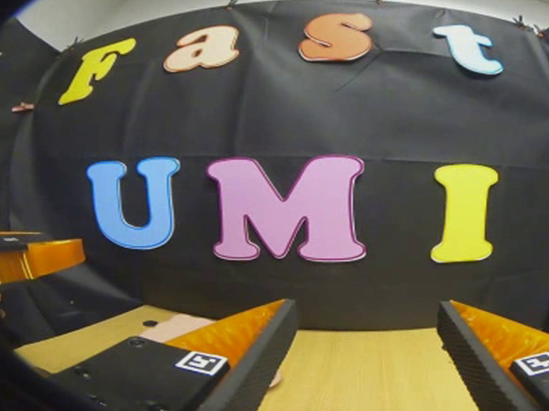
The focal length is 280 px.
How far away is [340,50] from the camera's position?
58.0 cm

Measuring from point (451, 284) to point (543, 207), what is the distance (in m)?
0.36

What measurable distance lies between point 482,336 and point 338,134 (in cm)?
57.1

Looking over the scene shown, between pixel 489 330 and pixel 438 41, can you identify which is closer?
pixel 489 330

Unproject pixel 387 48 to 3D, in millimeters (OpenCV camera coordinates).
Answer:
(244, -460, 549)

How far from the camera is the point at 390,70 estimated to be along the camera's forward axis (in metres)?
0.55

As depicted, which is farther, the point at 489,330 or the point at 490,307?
the point at 490,307

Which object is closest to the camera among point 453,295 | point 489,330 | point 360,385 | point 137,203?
point 489,330

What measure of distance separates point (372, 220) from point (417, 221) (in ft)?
0.34

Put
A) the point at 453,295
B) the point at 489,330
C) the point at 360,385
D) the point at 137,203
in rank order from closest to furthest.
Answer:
the point at 489,330 < the point at 360,385 < the point at 453,295 < the point at 137,203

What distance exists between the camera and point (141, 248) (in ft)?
2.49

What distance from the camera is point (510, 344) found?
0.06 metres

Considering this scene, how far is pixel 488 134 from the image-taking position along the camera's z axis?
0.50 m

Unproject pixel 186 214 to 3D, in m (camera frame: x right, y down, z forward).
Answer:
(-0.238, 0.025, 0.701)

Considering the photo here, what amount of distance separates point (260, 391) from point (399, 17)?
0.87 meters

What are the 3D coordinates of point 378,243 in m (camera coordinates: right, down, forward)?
(0.230, 0.097, 0.590)

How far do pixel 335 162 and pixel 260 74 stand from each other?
1.079 feet

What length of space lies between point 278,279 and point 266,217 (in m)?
0.17

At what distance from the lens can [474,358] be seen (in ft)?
0.21

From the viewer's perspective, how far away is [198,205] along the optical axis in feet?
2.27

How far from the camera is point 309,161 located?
60.7cm

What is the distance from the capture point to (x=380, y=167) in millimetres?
571

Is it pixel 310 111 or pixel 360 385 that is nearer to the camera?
pixel 360 385
